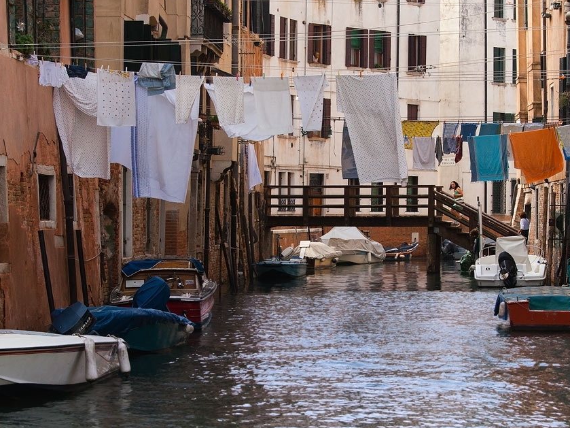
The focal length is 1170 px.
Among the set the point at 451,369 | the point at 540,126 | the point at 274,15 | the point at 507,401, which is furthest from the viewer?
the point at 274,15

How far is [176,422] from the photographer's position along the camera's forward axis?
12.4m

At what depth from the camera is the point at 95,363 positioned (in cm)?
1444

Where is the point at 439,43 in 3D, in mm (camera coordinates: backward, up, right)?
(-53152, 7752, 7010)

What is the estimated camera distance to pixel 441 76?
53.4 meters

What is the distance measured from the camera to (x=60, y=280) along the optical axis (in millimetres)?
19140

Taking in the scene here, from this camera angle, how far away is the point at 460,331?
70.2ft

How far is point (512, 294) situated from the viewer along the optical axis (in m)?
21.3

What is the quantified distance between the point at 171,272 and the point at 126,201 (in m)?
3.23

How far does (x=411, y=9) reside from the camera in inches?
2053

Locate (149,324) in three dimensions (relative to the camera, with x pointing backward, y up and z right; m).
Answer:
(-17.23, -1.62, -1.98)

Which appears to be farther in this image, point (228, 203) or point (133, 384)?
point (228, 203)

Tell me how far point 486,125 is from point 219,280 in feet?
28.7

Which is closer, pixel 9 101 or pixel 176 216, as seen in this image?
pixel 9 101

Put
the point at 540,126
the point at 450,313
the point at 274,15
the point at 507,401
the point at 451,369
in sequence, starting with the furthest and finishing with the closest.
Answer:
the point at 274,15
the point at 540,126
the point at 450,313
the point at 451,369
the point at 507,401

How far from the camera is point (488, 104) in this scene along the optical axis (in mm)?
53939

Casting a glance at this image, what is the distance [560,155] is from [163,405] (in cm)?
1621

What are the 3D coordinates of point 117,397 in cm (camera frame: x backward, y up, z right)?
(-1384, -215, -197)

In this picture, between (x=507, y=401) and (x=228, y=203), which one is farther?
(x=228, y=203)

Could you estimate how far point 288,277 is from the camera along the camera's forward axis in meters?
36.8

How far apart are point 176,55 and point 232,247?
40.6ft

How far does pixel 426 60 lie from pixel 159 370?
38.4m

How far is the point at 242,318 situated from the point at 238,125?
4.76 m
